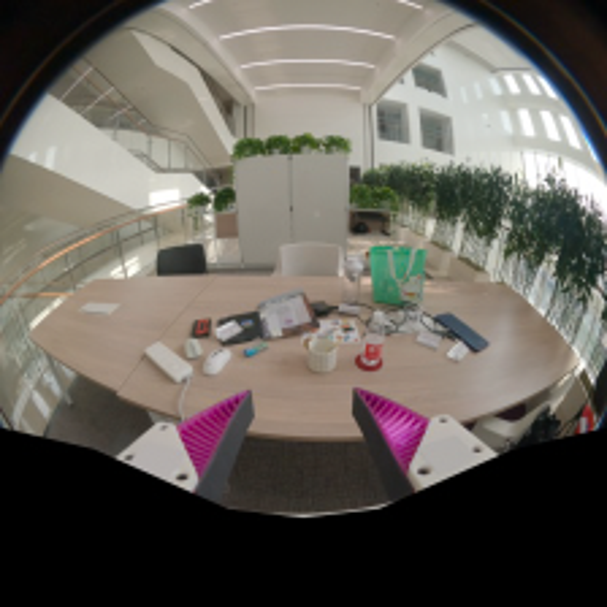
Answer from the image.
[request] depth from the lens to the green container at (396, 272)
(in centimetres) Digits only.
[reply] 96.8
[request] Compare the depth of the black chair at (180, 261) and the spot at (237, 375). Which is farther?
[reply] black chair at (180, 261)
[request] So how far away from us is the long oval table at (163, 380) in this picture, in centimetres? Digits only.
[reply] 60.8
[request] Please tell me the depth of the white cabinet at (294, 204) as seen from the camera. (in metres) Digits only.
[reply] 2.985
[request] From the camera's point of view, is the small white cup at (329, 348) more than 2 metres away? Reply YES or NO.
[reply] NO
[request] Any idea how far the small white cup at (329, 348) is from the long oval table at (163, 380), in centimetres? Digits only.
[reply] 52.7
